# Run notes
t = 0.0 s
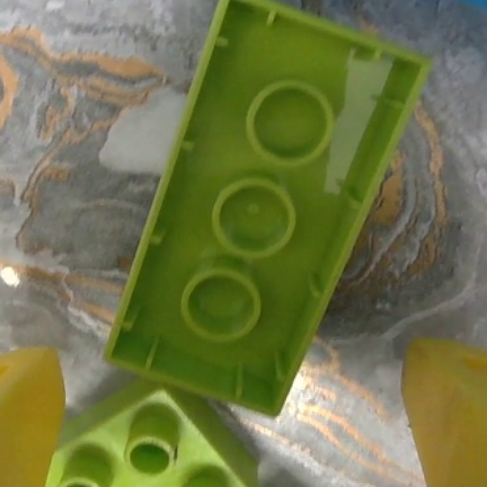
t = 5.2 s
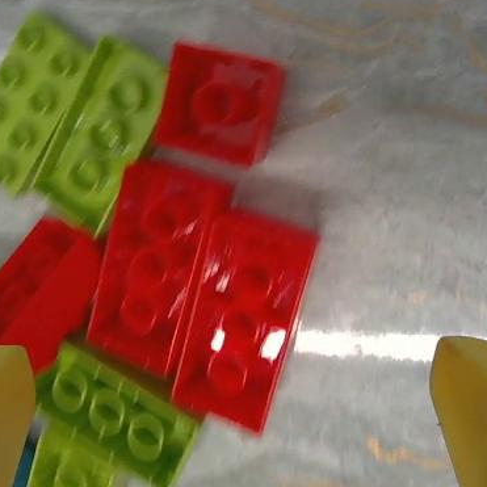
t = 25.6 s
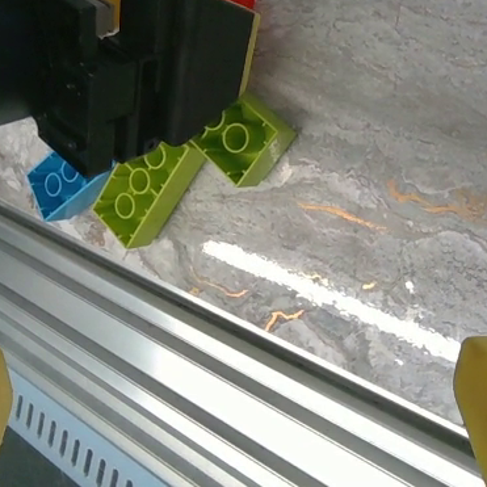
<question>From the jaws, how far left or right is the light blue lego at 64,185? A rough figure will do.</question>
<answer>left by 9 centimetres</answer>
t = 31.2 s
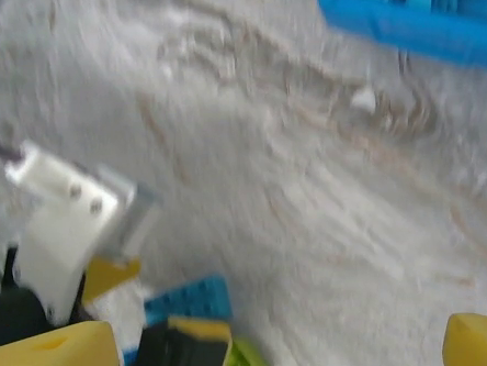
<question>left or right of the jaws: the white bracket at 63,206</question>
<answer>left</answer>
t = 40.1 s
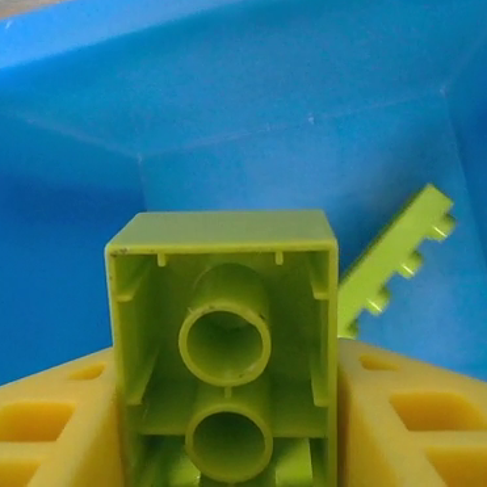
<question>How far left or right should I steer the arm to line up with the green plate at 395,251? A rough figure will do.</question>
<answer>right by 5 centimetres</answer>
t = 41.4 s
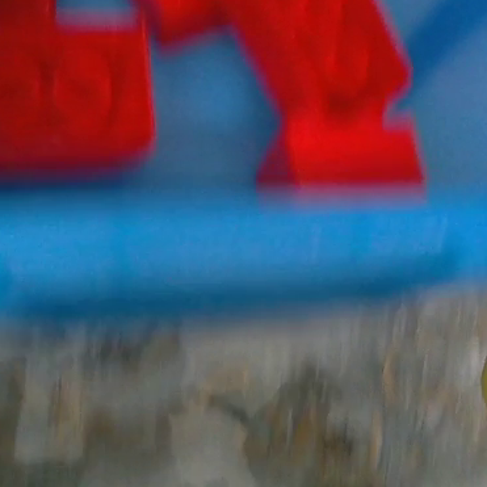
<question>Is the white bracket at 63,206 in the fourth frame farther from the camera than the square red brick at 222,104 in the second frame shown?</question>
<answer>yes</answer>
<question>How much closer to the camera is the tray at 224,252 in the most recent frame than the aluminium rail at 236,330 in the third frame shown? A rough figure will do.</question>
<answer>17 centimetres</answer>
